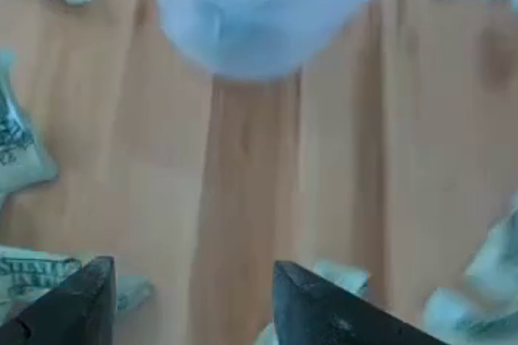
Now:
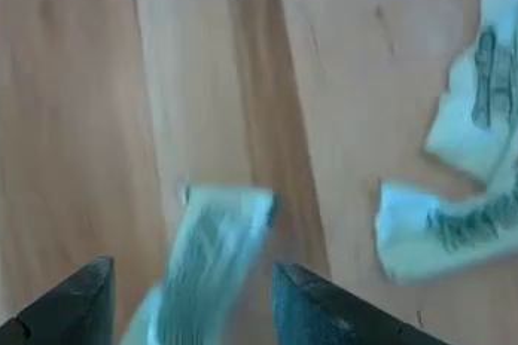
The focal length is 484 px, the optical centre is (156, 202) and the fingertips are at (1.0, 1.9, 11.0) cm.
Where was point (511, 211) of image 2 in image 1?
[517, 327]
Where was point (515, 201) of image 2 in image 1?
out of view
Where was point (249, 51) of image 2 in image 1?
[363, 188]
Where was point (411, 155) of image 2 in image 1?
[458, 276]
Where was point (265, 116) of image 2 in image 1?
[368, 228]
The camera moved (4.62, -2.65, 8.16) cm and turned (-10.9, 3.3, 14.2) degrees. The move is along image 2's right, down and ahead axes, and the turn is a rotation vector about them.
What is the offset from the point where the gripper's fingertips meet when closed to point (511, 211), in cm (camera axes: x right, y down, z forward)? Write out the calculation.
Match in image 1: (517, 327)
Lens distortion: small
Corrected for the turn = (517, 327) rotated by (10.9, -3.3, -14.2) degrees = (479, 147)
Shift in y = 147 - 211 = -64 px
Pixels from centre = 147 - 202 = -55 px
Depth = (focal length * move down - pixels from centre * move ahead) / shift = (484 * (-2.65) - (-55) * 8.16) / (-64) = (-1282.6 - (-448.8)) / (-64) = -833.8 / (-64) = 13.0 cm
Right of the camera: about 9.7 cm
Down from the camera: about 0.3 cm
Offset = (right, down, depth) - fingertips = (9.7, 0.3, 13.0) - (1.0, 1.9, 11.0) = (8.7, -1.6, 2.0) cm
Between the fingers? no
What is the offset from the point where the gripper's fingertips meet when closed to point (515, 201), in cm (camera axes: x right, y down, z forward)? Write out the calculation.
Match in image 1: out of view, so can't triangulate
Estimated depth: about 13.5 cm
Right of the camera: about 10.2 cm
Down from the camera: about 0.0 cm
Offset = (right, down, depth) - fingertips = (10.2, 0.0, 13.5) - (1.0, 1.9, 11.0) = (9.2, -1.9, 2.5) cm
Between the fingers? no
